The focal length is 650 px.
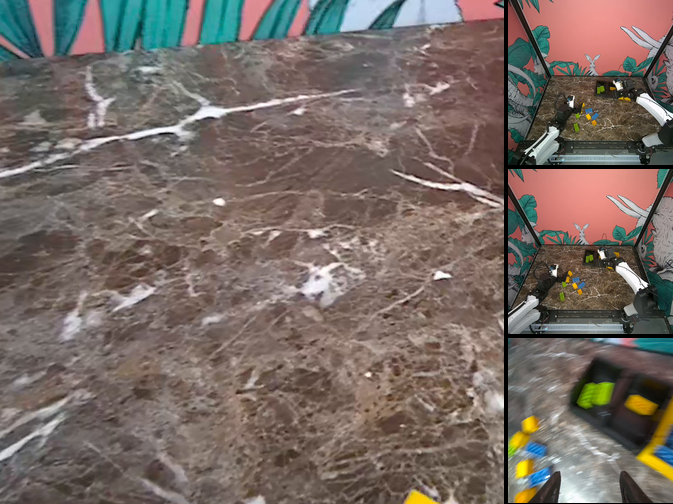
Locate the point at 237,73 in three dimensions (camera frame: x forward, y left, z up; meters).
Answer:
(0.492, 0.006, 0.122)

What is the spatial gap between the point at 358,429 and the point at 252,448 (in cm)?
4.5

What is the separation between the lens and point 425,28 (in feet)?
1.711

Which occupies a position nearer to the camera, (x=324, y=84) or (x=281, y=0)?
(x=324, y=84)

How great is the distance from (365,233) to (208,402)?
0.122m

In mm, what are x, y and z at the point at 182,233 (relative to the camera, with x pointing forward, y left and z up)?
(388, 32, 11)

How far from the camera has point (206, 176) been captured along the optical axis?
41.8cm

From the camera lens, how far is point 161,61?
0.506m

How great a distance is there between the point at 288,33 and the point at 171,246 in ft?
0.844

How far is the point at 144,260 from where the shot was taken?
0.378 m

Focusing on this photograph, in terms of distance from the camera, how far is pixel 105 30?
54.9cm

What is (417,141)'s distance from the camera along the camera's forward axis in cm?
42.2

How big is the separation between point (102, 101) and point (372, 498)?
1.029ft

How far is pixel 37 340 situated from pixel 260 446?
0.120 m

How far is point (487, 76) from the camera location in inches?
18.39

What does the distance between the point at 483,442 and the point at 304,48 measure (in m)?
0.330

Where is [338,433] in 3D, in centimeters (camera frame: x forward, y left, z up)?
(29.4, -4.0, -7.4)

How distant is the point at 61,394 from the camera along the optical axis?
32.9 centimetres

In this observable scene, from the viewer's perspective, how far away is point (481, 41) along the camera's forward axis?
49.9 centimetres
